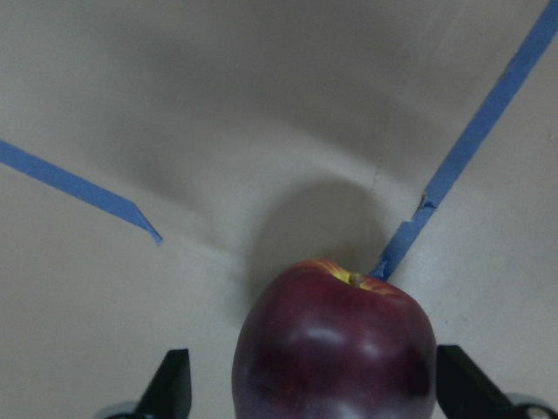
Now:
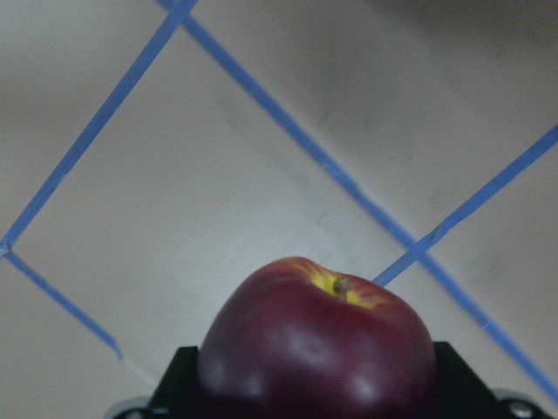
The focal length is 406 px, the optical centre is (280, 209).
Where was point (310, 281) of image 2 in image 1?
moved
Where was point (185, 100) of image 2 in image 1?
out of view
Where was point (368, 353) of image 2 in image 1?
moved
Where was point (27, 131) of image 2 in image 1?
out of view
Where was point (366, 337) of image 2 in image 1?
moved
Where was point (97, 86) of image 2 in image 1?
out of view
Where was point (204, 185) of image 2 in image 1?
out of view
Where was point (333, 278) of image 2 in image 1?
moved
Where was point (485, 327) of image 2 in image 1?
out of view
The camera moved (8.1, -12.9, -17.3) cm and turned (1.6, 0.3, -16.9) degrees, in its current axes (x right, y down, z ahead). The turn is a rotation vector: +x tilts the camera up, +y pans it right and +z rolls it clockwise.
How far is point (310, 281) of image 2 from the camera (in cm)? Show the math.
In image 1: it moved, so can't triangulate
Estimated depth: about 14.6 cm
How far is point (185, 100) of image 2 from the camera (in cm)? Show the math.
In image 1: out of view, so can't triangulate
Estimated depth: about 28.8 cm
